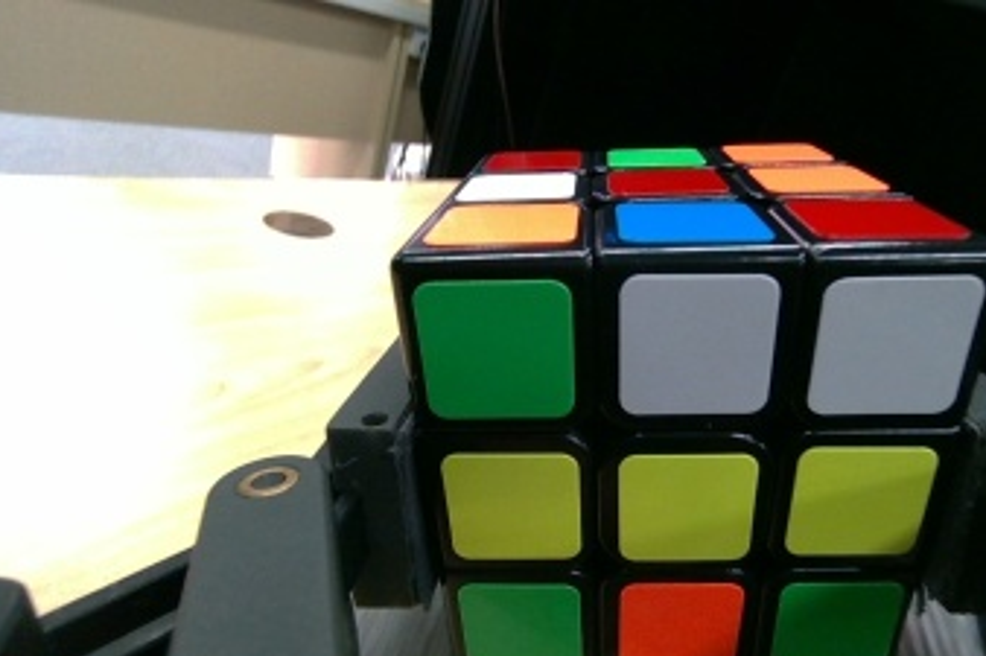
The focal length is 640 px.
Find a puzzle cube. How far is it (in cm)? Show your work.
Location: (689, 392)
Endpoints: (418, 406), (964, 406)
Apparent size = 964 - 418 = 546 px
Real size ≈ 6.3 cm
Depth = focal length · real size / apparent size = 640 · 6.3 / 546 = 7.4 cm
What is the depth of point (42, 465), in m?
0.226
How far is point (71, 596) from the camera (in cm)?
19.1
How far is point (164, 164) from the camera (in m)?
1.456
